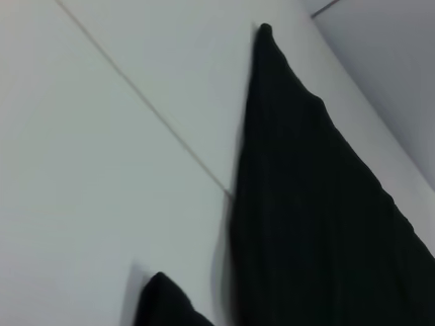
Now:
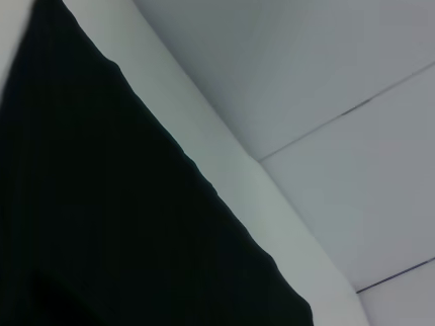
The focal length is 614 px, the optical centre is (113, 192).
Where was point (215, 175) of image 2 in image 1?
[408, 211]
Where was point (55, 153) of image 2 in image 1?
[286, 186]
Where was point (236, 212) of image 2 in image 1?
[429, 249]
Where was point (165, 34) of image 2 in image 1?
[352, 68]
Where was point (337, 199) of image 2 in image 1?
out of view
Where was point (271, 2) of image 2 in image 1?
out of view
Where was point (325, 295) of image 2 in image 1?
out of view
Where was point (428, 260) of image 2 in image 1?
out of view
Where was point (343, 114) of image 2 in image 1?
out of view
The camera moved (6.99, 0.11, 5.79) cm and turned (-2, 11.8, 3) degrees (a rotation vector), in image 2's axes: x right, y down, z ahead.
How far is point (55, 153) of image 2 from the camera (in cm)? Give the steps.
Same point in image 1: (286, 186)
Lens distortion: small
Without the rotation = (286, 186) rotated by (2, -11.8, -3) degrees = (154, 160)
Parallax in x = 154 − 55 = 99 px
Pixels from centre = 154 − 113 = 41 px
Depth = (focal length × move right − pixels from centre × move ahead) ÷ parallax = (614 × 6.99 − 41 × 5.79) ÷ 99 = (4291.86 − 237.39) ÷ 99 = 4054.47 ÷ 99 = 41.0 cm
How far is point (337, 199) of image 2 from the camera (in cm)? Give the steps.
Same point in image 1: out of view, so can't triangulate
Estimated depth ≈ 103.5 cm
